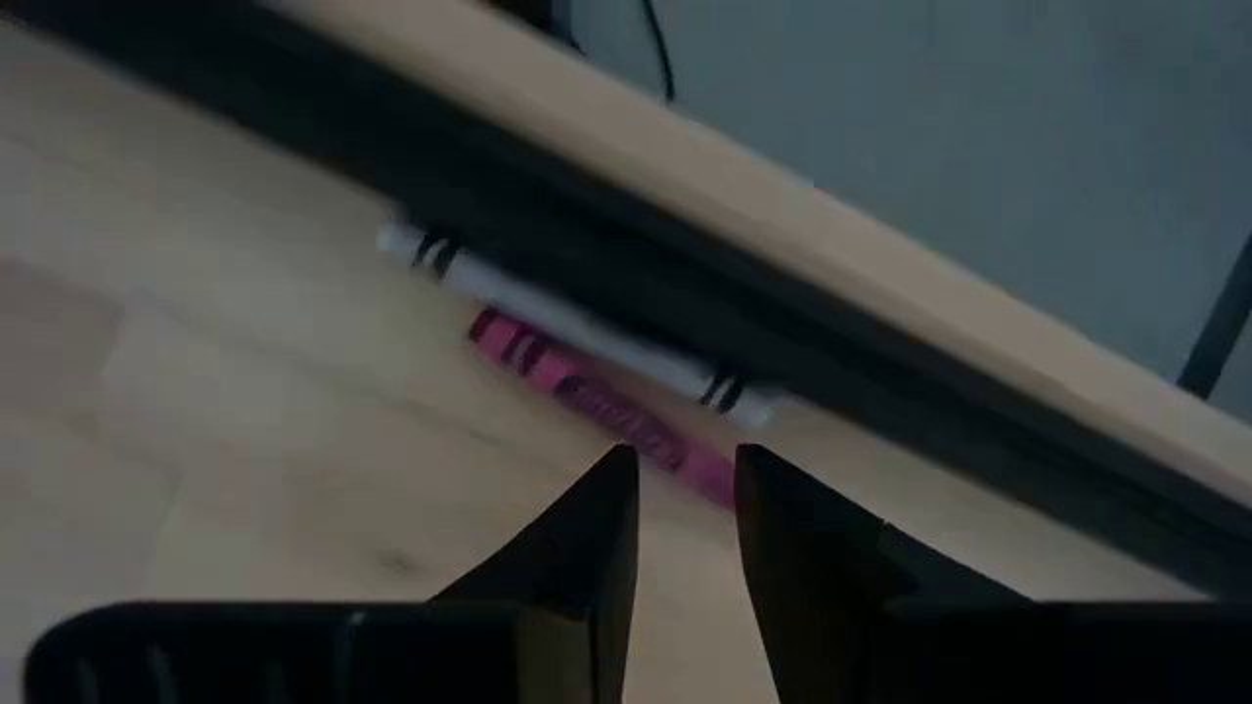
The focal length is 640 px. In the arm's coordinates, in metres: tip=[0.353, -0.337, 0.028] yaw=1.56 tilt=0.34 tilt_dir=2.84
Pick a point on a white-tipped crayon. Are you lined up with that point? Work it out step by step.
White-tipped crayon: pixel (746, 401)
Going straight down, the gripper lands at: (674, 442)
Offset right in the image ≈ 0.014 m
Offset up in the image ≈ 0.008 m
Image right, in the arm's axes = (cos(yaw), sin(yaw)) = (cos(1.56), sin(1.56)) = (0.011, 1.000)
Image up, in the arm's axes = (-sin(yaw), cos(yaw)) = (-1.000, 0.011)
Move = offset right × image right + offset up × image up = 0.014 × (0.011, 1.000) + 0.008 × (-1.000, 0.011) = (-0.008, 0.014) m
Target = tip + move = (0.353, -0.337) + (-0.008, 0.014) = (0.345, -0.323) m
Length of the move = √((-0.008)² + 0.014²) = 0.016 m
Lined up (within 0.02 m)? 0.016 < 0.02, so yes
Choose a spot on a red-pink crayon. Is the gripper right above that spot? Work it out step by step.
Red-pink crayon: pixel (550, 364)
Going straight down, the gripper lands at: (674, 442)
Offset right in the image ≈ -0.025 m
Offset up in the image ≈ 0.016 m
Image right, in the arm's axes = (cos(yaw), sin(yaw)) = (cos(1.56), sin(1.56)) = (0.011, 1.000)
Image up, in the arm's axes = (-sin(yaw), cos(yaw)) = (-1.000, 0.011)
Move = offset right × image right + offset up × image up = -0.025 × (0.011, 1.000) + 0.016 × (-1.000, 0.011) = (-0.016, -0.025) m
Target = tip + move = (0.353, -0.337) + (-0.016, -0.025) = (0.337, -0.362) m
Length of the move = √((-0.016)² + (-0.025)²) = 0.030 m
Lined up (within 0.02 m)? 0.030 ≥ 0.02, so no
